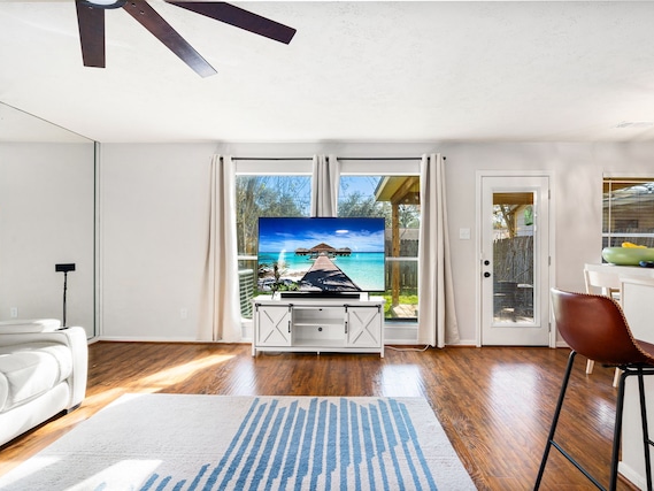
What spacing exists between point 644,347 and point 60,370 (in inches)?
130

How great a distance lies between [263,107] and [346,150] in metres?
1.35

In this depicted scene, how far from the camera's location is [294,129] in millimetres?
3945

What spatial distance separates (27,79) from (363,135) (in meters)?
2.94

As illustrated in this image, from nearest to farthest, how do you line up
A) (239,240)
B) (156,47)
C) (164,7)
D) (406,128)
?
(164,7), (156,47), (406,128), (239,240)

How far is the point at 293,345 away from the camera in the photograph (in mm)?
3938

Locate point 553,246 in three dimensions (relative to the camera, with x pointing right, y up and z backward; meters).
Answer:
(2.67, -0.01, -4.27)

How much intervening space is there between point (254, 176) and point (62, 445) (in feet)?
10.5

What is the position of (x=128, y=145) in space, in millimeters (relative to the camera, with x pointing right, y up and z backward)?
(-2410, 1217, -4600)

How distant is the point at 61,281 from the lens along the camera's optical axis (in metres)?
4.10

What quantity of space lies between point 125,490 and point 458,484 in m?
1.60

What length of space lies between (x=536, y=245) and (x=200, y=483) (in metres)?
4.13

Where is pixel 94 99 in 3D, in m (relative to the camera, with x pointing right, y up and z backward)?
(-1.97, 1.24, -3.23)

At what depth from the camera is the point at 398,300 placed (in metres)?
4.54

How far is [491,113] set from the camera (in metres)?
3.35

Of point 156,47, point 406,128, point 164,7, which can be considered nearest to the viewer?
point 164,7

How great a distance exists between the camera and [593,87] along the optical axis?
277cm

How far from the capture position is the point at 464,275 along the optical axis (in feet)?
14.2

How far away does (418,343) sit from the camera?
4.29 metres

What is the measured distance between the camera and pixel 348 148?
4423 mm

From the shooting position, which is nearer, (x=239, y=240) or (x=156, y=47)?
(x=156, y=47)

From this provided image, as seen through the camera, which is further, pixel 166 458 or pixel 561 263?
pixel 561 263

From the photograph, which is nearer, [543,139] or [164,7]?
[164,7]
